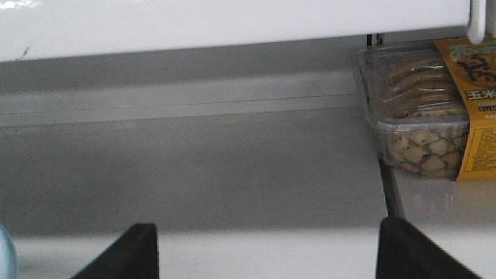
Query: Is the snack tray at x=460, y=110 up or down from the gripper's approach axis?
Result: down
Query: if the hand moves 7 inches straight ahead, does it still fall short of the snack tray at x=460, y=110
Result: yes
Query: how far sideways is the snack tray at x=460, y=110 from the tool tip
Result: 6.7 inches to the right
